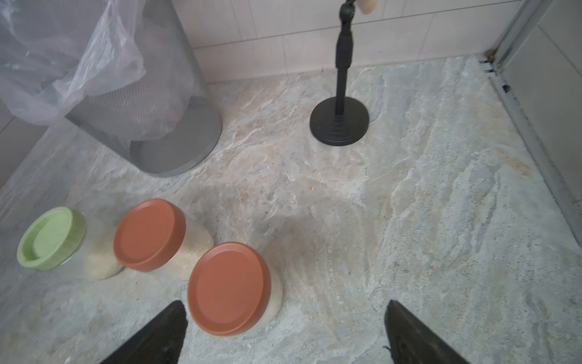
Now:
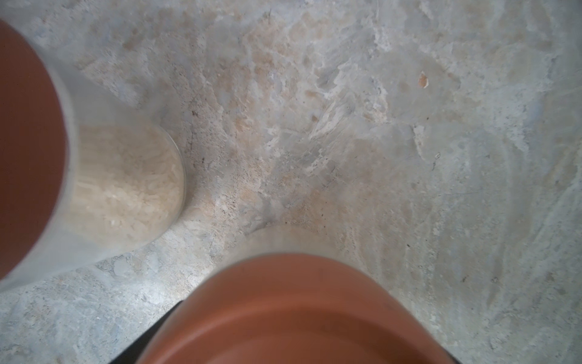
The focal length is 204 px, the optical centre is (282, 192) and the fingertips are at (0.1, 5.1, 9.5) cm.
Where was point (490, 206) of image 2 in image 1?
[353, 234]
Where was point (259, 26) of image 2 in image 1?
[242, 183]
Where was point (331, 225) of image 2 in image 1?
[278, 257]
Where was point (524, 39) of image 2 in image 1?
[350, 163]
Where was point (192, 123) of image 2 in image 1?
[216, 225]
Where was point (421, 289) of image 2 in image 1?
[328, 282]
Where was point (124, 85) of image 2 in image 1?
[191, 215]
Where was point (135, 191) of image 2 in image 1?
[194, 252]
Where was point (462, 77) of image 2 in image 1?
[327, 183]
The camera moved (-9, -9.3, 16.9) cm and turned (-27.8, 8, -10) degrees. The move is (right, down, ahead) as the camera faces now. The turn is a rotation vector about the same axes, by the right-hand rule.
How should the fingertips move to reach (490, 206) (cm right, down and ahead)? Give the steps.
Match in image 1: (353, 234)
Lens distortion: small
Without the rotation = (353, 234) rotated by (27.8, -8, 10) degrees = (323, 143)
Shift in x = 323 − 490 = -167 px
Pixels from centre = 323 − 282 = 41 px
Depth = (focal length × move right − pixels from centre × move ahead) ÷ shift = (204 × (-9) − 41 × 16.9) ÷ (-167) = (-1836 − 692.9) ÷ (-167) = -2528.9 ÷ (-167) = 15.1 cm
Right of the camera ≈ 15.5 cm
Down from the camera ≈ 0.9 cm
From the fingertips = (right, down, depth) − fingertips = (15.5, 0.9, 15.1) − (0.1, 5.1, 9.5) = (15.4, -4.2, 5.6) cm
Is that point where the fingertips would close? no
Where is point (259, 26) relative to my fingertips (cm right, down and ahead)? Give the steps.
Match in image 1: (242, 183)
Lens distortion: small
Without the rotation = (242, 183) rotated by (27.8, -8, 10) degrees = (214, 58)
Shift in x = 214 − 259 = -45 px
Pixels from centre = 214 − 282 = -68 px
Depth = (focal length × move right − pixels from centre × move ahead) ÷ shift = (204 × (-9) − (-68) × 16.9) ÷ (-45) = (-1836 − (-1149.2)) ÷ (-45) = -686.8 ÷ (-45) = 15.3 cm
Right of the camera ≈ -1.7 cm
Down from the camera ≈ -11.7 cm
From the fingertips = (right, down, depth) − fingertips = (-1.7, -11.7, 15.3) − (0.1, 5.1, 9.5) = (-1.8, -16.8, 5.8) cm
Is that point where the fingertips would close? no
